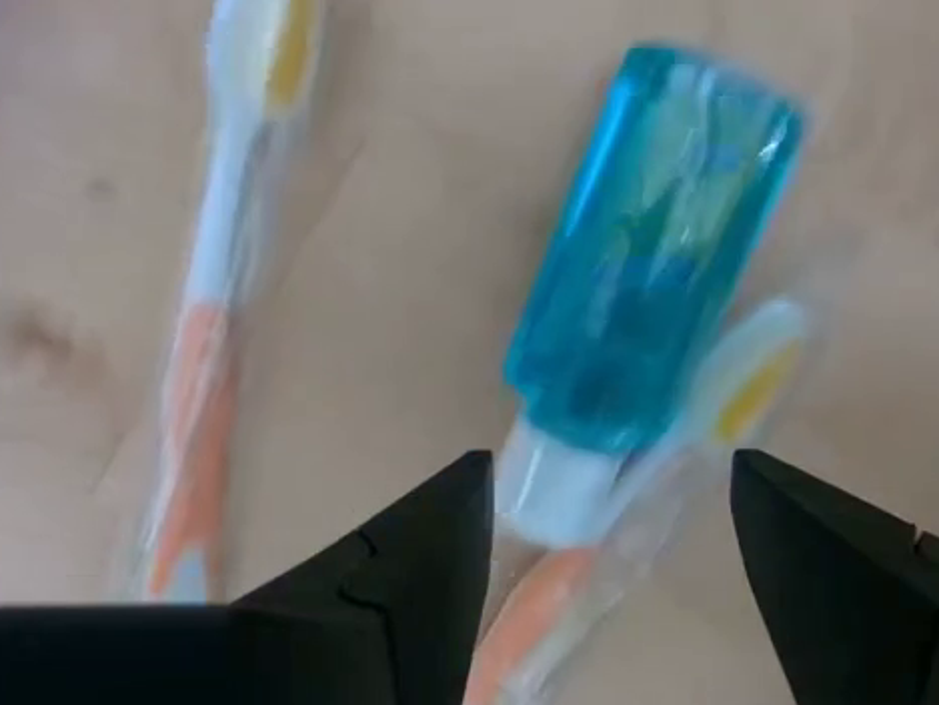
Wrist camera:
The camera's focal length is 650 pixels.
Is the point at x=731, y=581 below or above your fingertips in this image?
below
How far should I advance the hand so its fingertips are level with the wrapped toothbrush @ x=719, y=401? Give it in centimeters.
around 4.0 centimeters
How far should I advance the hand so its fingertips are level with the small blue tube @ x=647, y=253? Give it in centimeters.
around 3.0 centimeters
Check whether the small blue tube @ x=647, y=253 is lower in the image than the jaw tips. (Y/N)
N
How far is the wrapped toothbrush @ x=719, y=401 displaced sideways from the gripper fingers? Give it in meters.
0.028 meters to the right
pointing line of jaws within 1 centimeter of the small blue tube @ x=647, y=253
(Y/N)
N
